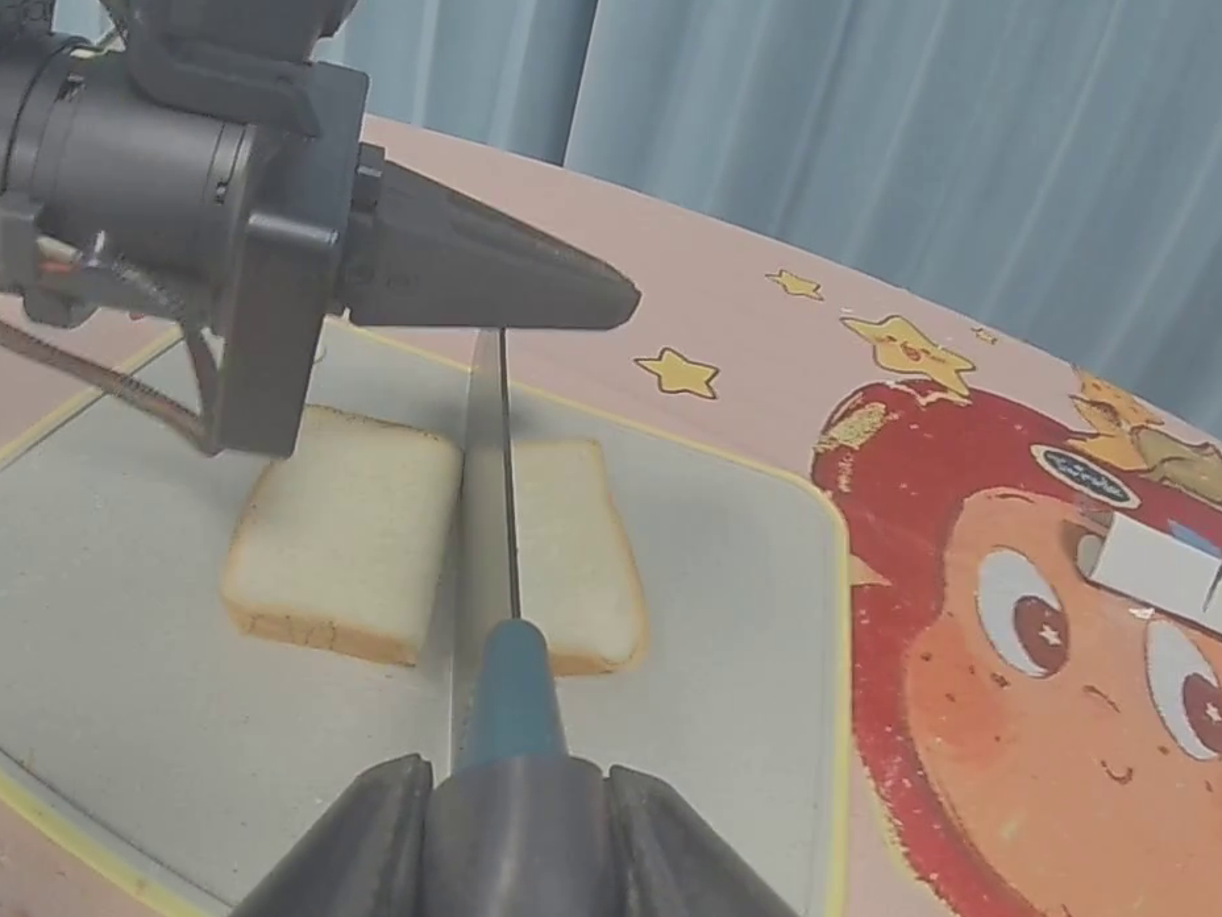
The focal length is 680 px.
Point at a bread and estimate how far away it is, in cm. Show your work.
Pixel: (343, 535)
Edge pixels: (244, 511), (445, 557)
Size in pixels = √((445 - 244)² + (557 - 511)²) = 206 px
Physical size ≈ 5.4 cm
Depth = focal length · physical size / size in pixels = 680 · 5.4 / 206 = 17.8 cm
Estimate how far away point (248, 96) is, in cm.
11.4
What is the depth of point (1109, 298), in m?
0.713
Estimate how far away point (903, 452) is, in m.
0.272
